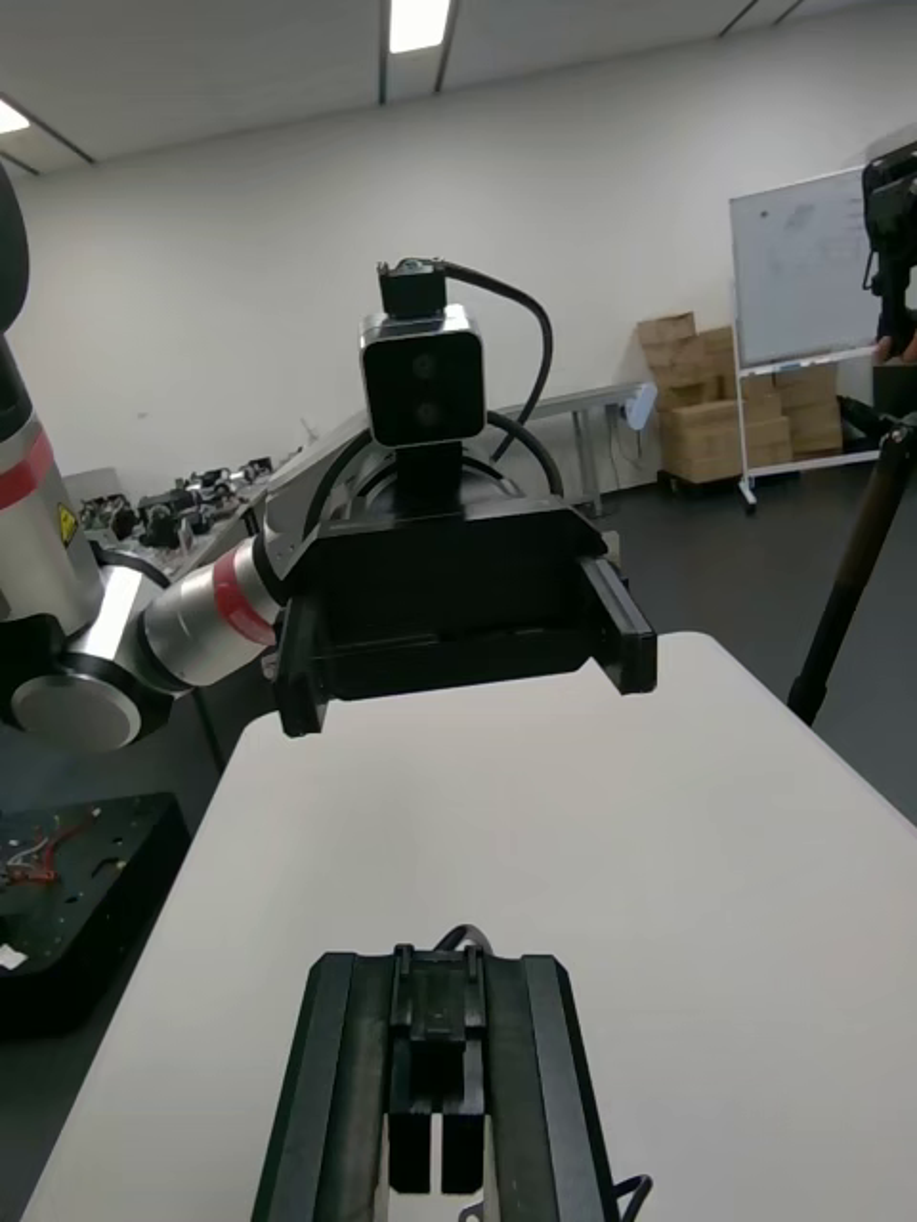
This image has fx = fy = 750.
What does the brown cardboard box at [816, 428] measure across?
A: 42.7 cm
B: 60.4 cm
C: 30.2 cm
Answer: C
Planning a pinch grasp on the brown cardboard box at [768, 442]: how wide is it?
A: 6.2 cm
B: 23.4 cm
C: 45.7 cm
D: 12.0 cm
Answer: B
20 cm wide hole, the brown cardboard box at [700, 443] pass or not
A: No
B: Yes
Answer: A
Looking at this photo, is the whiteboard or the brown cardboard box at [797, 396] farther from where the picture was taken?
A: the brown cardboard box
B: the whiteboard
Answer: A
